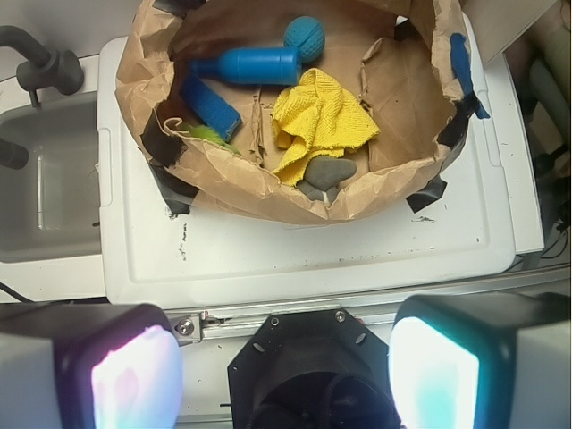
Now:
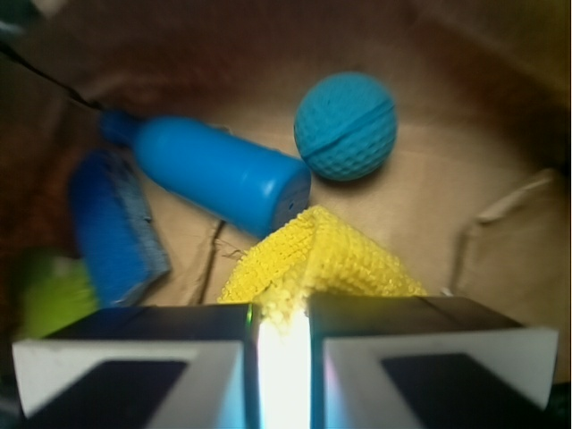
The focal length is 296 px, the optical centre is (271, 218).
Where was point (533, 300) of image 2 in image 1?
[395, 90]
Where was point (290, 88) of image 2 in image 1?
[273, 31]
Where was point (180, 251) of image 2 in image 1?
[243, 113]
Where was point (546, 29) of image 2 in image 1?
out of view
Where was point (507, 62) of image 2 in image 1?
[356, 0]
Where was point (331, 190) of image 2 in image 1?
[303, 70]
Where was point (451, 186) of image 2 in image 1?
[351, 57]
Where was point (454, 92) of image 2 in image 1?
[342, 18]
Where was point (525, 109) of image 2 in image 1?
[370, 18]
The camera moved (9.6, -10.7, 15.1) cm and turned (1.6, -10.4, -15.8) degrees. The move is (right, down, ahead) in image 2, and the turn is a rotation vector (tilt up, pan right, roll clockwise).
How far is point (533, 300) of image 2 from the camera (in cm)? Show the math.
Same point in image 1: (395, 90)
Lens distortion: too large to triangulate
Depth ≈ 10.8 cm
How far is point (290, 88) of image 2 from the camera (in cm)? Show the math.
Same point in image 1: (273, 31)
Lens distortion: too large to triangulate
Depth ≈ 13.5 cm
